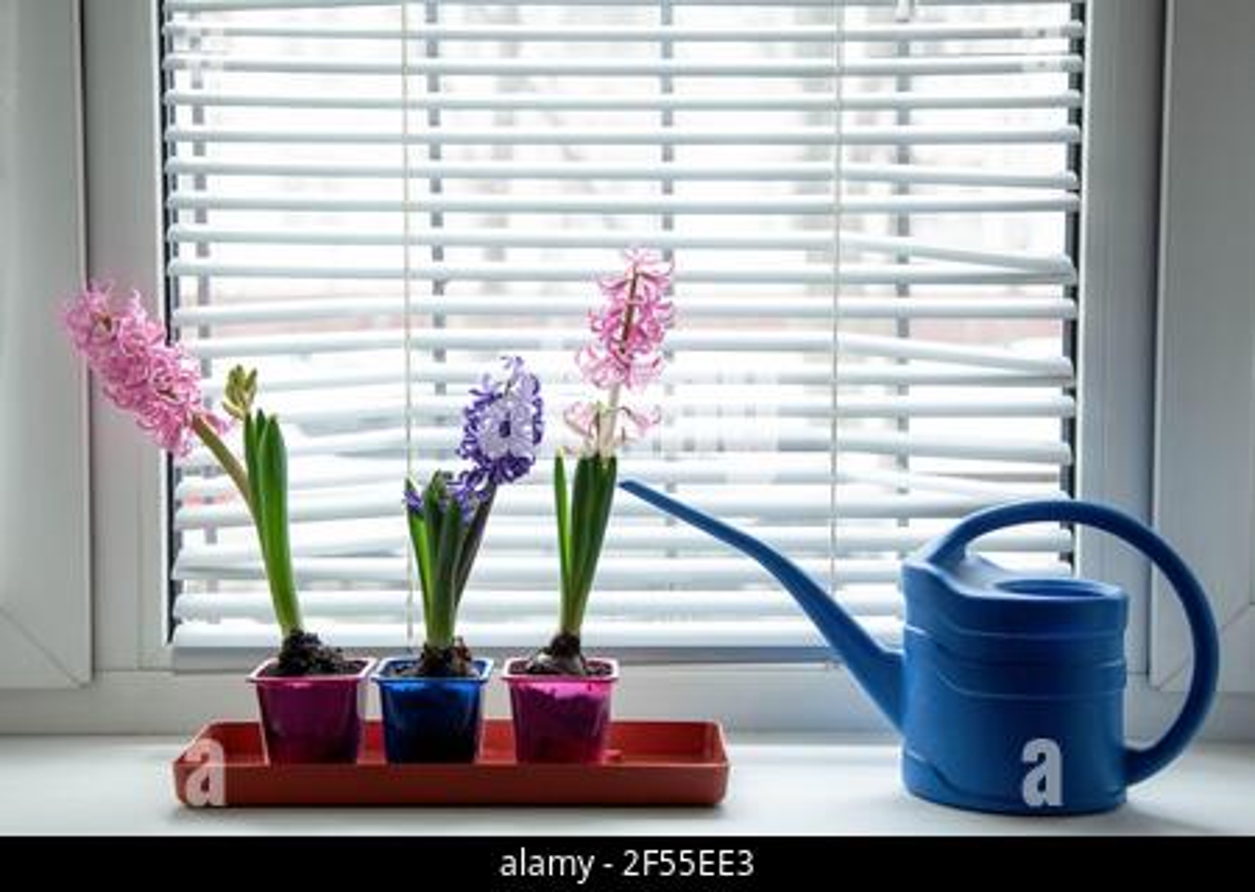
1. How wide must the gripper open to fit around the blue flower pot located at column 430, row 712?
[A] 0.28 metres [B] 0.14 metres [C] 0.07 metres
C
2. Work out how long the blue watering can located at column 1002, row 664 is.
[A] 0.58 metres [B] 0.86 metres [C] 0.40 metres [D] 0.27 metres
C
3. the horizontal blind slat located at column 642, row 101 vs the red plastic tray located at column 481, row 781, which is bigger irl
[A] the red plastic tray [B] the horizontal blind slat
B
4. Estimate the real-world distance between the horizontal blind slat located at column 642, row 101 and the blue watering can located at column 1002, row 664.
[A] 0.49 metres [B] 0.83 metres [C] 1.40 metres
A
